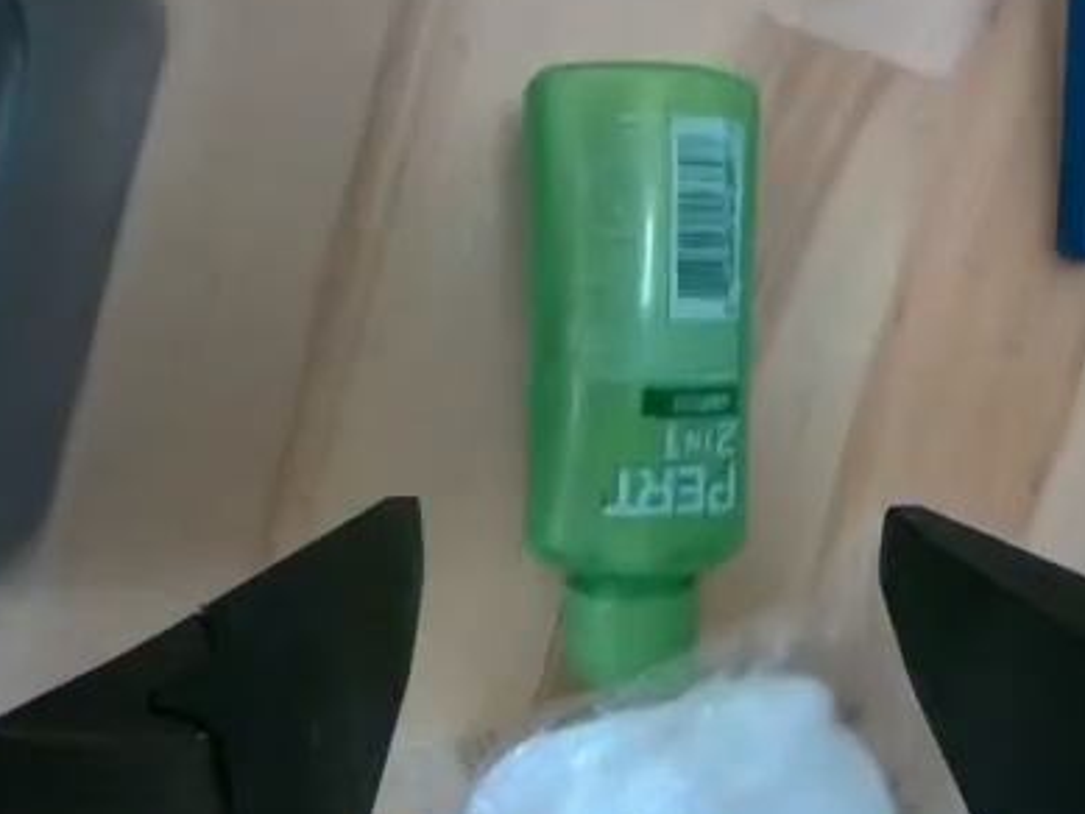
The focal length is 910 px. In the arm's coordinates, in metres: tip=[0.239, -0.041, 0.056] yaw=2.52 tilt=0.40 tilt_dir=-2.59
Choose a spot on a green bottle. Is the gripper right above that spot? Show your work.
Green bottle: at (634, 349)
Going straight down, the gripper lands at: (610, 510)
Error right in the image ~ 0.003 m
Error up in the image ~ 0.025 m
Image right, in the arm's axes = (cos(yaw), sin(yaw)) = (cos(2.52), sin(2.52)) = (-0.813, 0.582)
Image up, in the arm's axes = (-sin(yaw), cos(yaw)) = (-0.582, -0.813)
Move = error right * image right + error up * image up = 0.003 * (-0.813, 0.582) + 0.025 * (-0.582, -0.813) = (-0.017, -0.019) m
Goal = tip + move = (0.239, -0.041) + (-0.017, -0.019) = (0.222, -0.060) m
Length of the move = sqrt((-0.017)**2 + (-0.019)**2) = 0.025 m
Lined up (within 0.02 m)? 0.025 >= 0.02, so no
